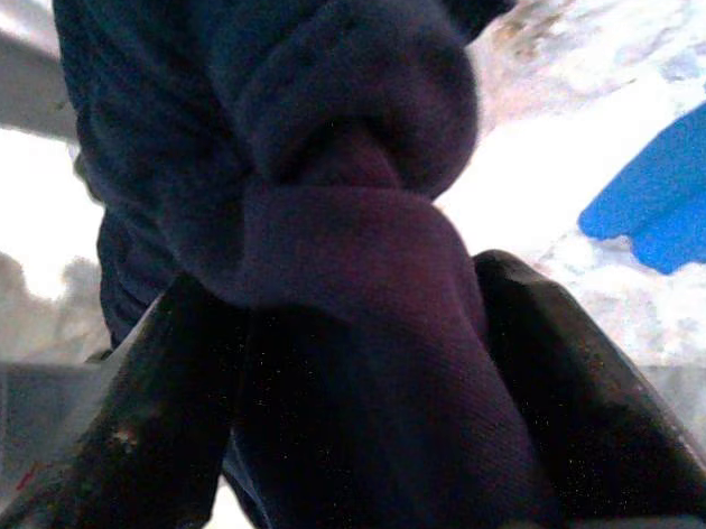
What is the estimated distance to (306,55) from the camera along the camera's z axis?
0.059 meters

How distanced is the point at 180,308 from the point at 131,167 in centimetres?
3.8

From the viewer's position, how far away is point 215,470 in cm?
6.9

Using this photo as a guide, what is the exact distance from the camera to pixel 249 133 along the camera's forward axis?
6.4 centimetres

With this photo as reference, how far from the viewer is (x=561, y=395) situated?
62 millimetres

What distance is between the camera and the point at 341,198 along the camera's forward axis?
0.191ft

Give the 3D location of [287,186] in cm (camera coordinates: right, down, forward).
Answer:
(-0.9, -1.1, 6.2)

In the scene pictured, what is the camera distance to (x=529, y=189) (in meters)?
0.838

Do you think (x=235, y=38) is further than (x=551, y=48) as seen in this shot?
No

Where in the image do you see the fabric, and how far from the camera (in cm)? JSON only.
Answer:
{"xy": [328, 251], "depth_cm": 5.8}

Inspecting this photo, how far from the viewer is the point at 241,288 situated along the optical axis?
0.067m

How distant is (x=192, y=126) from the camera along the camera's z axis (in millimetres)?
79

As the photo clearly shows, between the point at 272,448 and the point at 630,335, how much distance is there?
0.847 metres

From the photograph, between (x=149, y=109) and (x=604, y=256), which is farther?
(x=604, y=256)

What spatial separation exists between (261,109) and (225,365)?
0.039 meters

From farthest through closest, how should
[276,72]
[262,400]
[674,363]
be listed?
[674,363], [262,400], [276,72]

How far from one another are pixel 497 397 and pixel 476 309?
1.5cm

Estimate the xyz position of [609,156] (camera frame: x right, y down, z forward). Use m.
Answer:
(0.493, -0.208, 0.864)
